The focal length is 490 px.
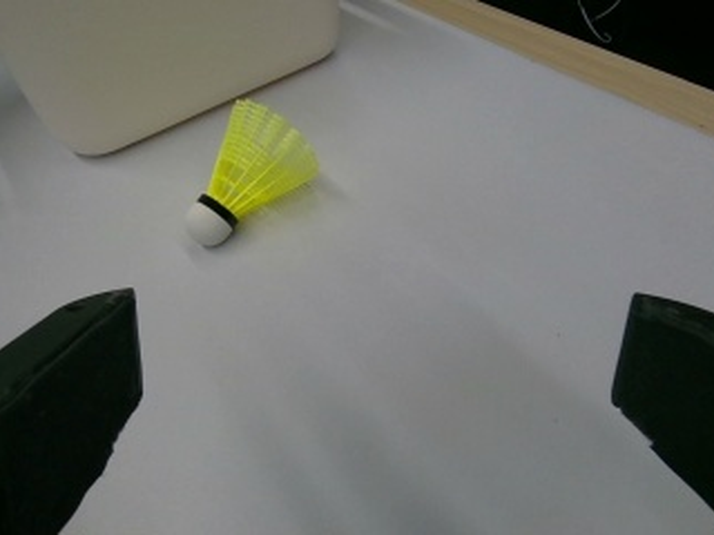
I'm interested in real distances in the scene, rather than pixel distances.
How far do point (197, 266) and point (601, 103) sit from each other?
31.0 centimetres

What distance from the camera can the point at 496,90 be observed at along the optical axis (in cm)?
38.0

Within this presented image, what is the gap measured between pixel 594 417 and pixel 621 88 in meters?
0.302

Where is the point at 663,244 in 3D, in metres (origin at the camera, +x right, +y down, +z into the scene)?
(0.170, -0.013, 0.278)

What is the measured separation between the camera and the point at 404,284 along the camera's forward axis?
26.4 cm

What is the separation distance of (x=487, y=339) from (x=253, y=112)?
6.89 inches

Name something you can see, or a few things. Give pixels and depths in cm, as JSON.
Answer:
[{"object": "shuttlecock", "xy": [248, 172], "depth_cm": 27.1}]

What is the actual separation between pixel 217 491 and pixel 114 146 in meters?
0.252

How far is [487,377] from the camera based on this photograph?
8.99 inches

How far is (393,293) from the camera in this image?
26.0 cm

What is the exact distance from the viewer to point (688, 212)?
0.294 m

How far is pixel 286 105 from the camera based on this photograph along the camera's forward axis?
1.231 feet

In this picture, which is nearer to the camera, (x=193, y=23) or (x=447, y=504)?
(x=447, y=504)

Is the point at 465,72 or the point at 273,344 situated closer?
the point at 273,344

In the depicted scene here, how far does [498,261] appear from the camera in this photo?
10.72 inches

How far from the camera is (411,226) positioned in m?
0.292

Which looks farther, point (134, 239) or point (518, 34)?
point (518, 34)

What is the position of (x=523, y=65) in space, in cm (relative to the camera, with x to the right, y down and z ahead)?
(13.4, -16.4, 40.2)
